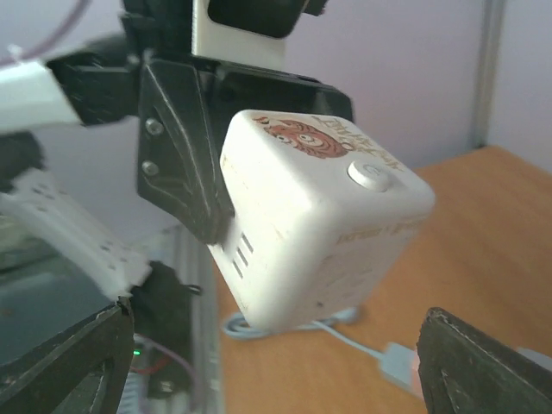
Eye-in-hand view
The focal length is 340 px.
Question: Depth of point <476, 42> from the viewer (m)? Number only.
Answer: 0.703

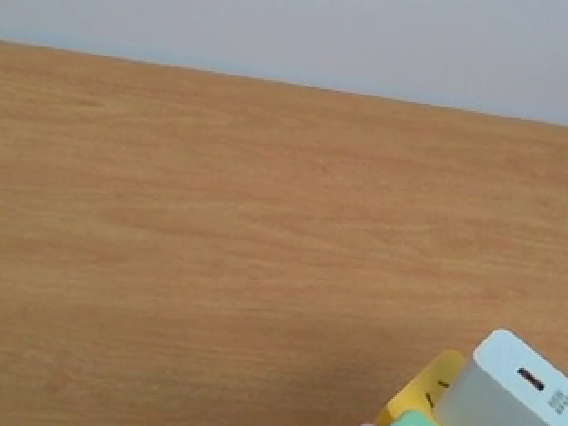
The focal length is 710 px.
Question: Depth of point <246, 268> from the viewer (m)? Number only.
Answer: 0.488

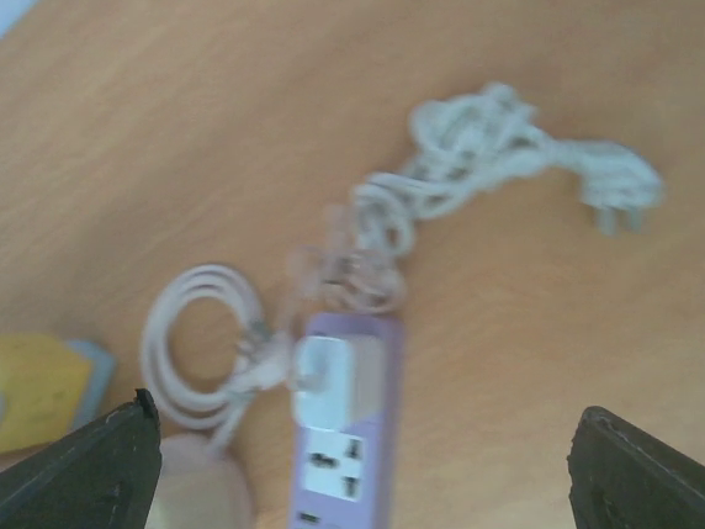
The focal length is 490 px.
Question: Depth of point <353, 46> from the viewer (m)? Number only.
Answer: 0.323

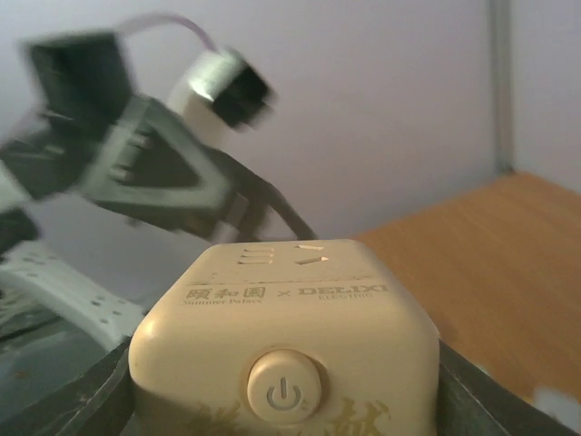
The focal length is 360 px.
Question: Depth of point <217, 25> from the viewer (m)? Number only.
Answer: 0.614

